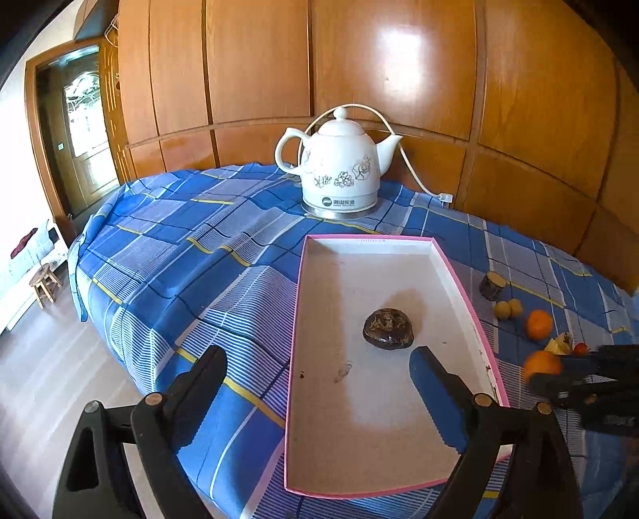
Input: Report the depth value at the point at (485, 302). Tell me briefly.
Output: Around 27.6 cm.
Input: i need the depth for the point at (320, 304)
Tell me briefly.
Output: It's about 27.4 cm away.
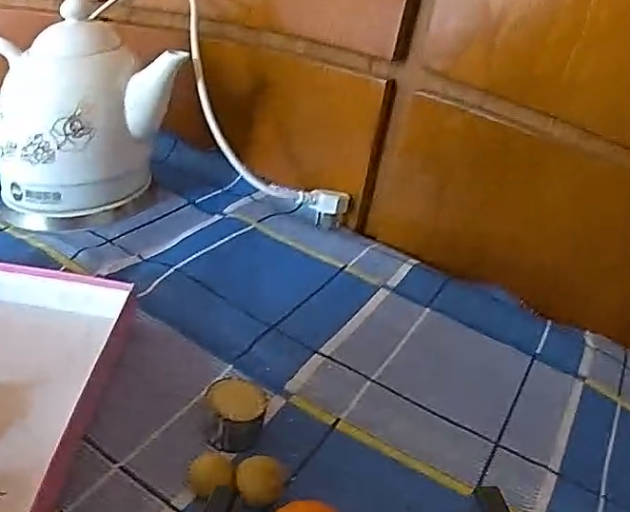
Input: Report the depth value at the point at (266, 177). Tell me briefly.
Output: Around 60.3 cm.
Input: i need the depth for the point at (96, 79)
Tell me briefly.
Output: It's about 44.2 cm away.
